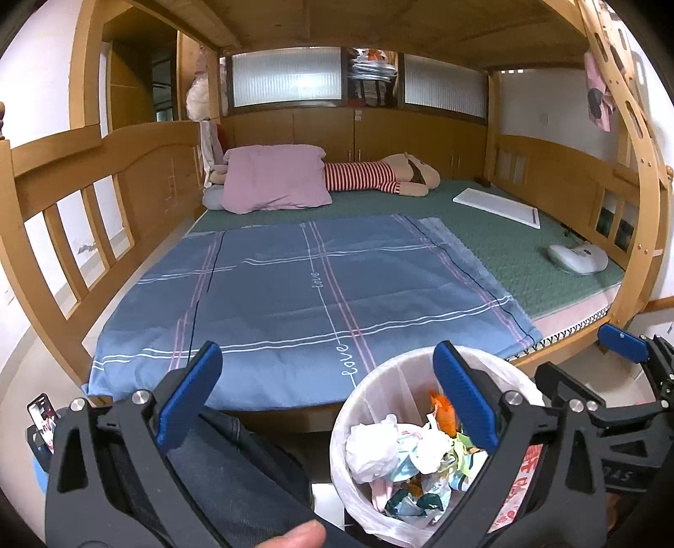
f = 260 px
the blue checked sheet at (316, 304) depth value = 54.9cm
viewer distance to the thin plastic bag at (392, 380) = 32.8cm
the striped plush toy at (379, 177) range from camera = 128.7cm
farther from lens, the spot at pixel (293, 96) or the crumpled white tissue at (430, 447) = the spot at pixel (293, 96)
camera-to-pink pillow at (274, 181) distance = 109.0cm
